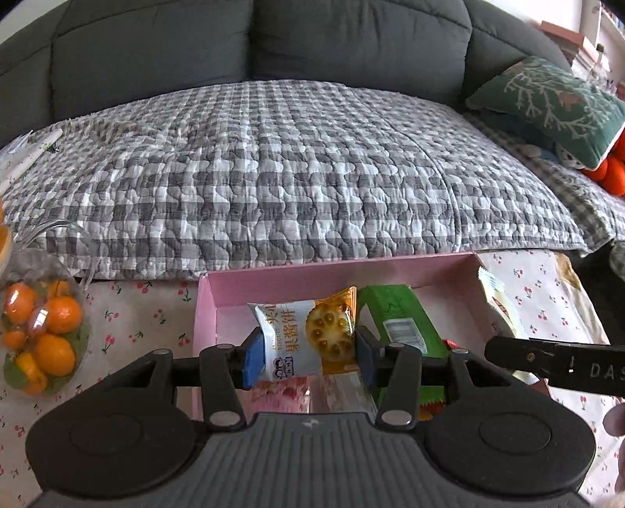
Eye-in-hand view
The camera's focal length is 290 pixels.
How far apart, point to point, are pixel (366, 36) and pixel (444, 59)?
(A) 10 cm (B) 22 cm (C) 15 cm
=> B
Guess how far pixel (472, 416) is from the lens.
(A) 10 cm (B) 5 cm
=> B
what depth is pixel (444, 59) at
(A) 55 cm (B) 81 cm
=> A
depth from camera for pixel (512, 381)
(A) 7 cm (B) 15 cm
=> A
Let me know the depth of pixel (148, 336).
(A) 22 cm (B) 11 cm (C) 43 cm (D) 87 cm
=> A
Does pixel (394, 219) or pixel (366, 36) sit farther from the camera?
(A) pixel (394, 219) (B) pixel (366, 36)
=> B
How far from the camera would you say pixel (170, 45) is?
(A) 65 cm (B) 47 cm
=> B
